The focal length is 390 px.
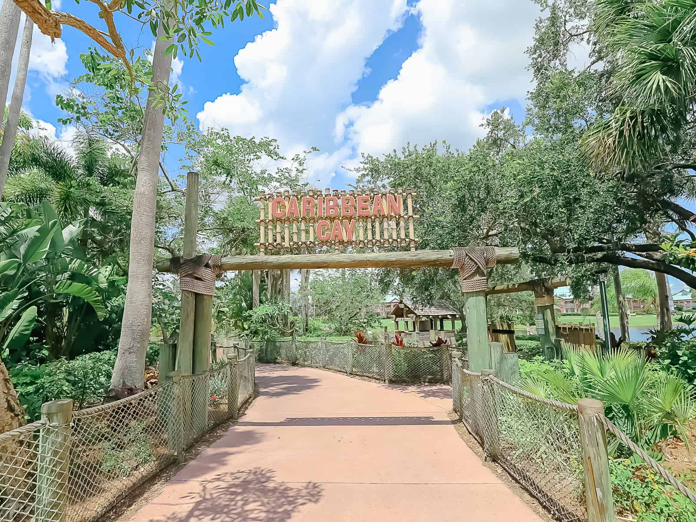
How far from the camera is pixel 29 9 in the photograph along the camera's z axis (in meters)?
2.99

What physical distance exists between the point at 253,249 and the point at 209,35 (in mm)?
11042

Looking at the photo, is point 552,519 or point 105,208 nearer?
point 552,519

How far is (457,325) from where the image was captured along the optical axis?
38.3 metres

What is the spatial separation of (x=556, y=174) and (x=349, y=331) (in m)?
20.3

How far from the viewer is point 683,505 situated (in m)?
2.97

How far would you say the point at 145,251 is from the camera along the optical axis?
20.3 ft

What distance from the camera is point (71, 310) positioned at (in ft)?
27.6

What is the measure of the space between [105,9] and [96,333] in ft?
24.3

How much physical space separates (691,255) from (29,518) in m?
8.80

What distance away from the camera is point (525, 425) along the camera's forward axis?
4.27 metres

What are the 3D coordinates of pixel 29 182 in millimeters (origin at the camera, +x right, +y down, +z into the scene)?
(-7608, -1886, 9216)

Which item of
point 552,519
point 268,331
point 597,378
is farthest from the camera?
point 268,331

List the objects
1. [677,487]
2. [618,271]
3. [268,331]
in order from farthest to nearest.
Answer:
[268,331], [618,271], [677,487]

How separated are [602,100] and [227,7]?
368 inches

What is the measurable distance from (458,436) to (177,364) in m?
4.88

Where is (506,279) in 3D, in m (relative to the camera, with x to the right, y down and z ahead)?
(6.14, 0.70, 15.02)

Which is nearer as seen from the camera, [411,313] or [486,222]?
[486,222]

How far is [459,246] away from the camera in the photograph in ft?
31.2

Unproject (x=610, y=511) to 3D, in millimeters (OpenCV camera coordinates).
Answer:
(1861, 1772, 2750)

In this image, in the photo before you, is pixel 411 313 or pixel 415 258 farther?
pixel 411 313

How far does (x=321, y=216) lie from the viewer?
7.31 metres

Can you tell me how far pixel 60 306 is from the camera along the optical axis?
8.37m
